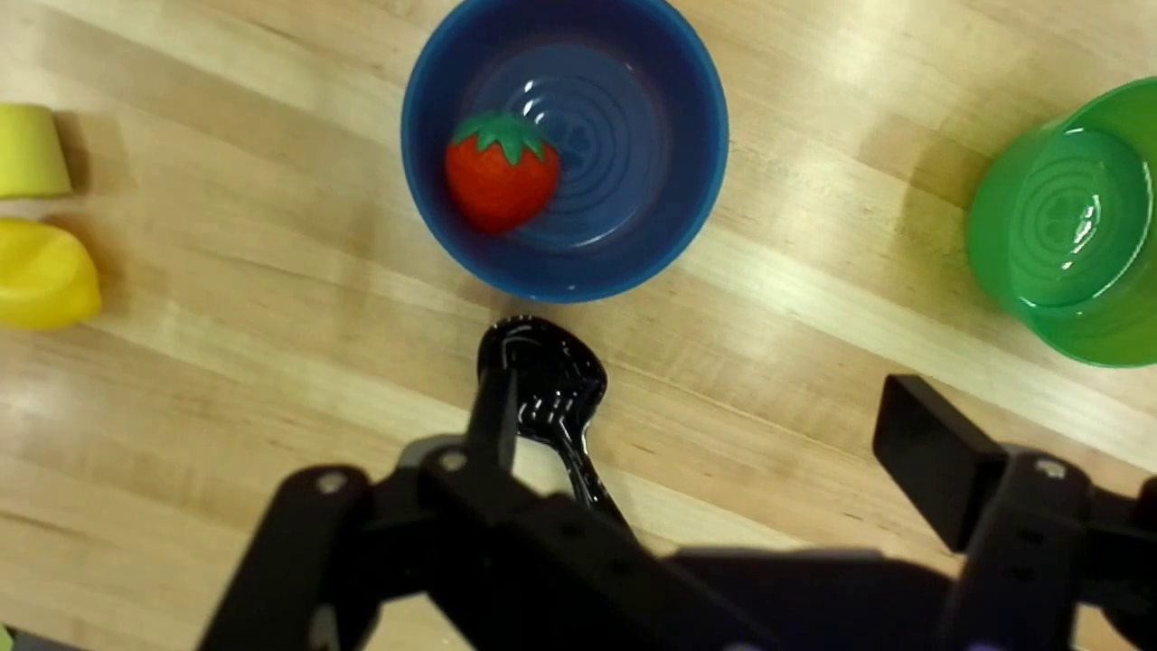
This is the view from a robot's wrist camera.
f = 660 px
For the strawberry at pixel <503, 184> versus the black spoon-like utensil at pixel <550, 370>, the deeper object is the black spoon-like utensil.
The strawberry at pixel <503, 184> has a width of 4.4 centimeters.
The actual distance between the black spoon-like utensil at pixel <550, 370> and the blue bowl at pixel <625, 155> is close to 10.1 centimeters.
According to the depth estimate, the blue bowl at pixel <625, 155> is 28.6 centimeters from the camera.
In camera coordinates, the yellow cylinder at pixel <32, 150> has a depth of 27.7 centimeters.
